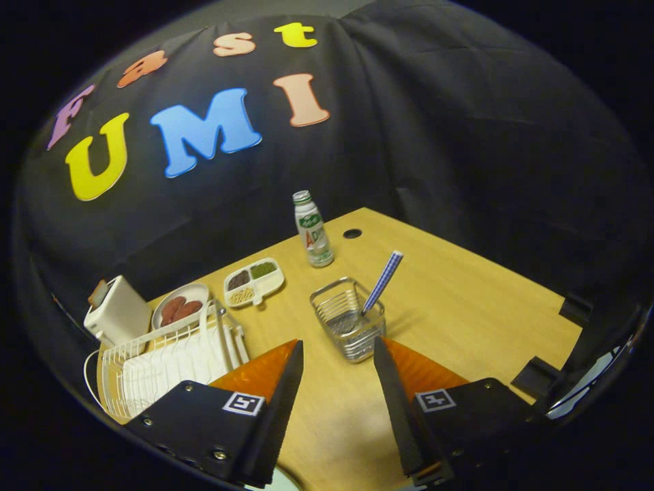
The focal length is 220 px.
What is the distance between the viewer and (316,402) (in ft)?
0.755

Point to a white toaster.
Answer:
[116, 314]

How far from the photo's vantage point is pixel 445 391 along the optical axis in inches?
2.42

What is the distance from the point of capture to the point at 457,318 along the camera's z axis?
29.8 cm

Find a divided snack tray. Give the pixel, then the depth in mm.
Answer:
(253, 281), 522 mm

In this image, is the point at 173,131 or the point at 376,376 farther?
the point at 173,131

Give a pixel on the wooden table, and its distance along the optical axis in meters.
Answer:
(462,307), 0.316 meters

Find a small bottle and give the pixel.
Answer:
(313, 230)

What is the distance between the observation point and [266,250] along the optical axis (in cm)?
70.2

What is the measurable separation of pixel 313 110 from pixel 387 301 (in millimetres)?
821

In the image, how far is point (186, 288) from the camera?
0.552 m

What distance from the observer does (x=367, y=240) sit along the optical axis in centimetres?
62.1

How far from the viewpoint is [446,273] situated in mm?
409

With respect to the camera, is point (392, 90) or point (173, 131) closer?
point (173, 131)

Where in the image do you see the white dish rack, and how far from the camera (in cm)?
(169, 365), 30.4 cm

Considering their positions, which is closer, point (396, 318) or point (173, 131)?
point (396, 318)

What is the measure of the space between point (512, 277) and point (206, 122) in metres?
0.995

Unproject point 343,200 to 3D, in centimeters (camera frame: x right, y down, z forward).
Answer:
(6.5, -21.3, 90.8)

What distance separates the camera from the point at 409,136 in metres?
0.766

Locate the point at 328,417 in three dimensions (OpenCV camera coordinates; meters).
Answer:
(-0.003, 0.251, 0.203)

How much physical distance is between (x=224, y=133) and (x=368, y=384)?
867 mm

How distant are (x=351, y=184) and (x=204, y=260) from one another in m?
0.672

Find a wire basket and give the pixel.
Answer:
[348,327]
